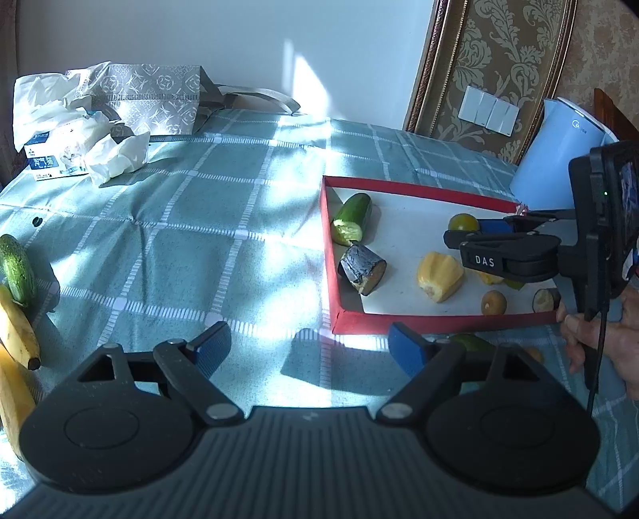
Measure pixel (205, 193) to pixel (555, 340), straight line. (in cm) approx 45.7 cm
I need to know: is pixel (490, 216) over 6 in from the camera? Yes.
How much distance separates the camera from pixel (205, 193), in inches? Approximately 13.4 in.
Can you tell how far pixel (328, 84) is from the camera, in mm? 662 mm or so.
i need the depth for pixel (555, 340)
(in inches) Close to 9.6 in.
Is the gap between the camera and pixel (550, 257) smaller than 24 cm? Yes.
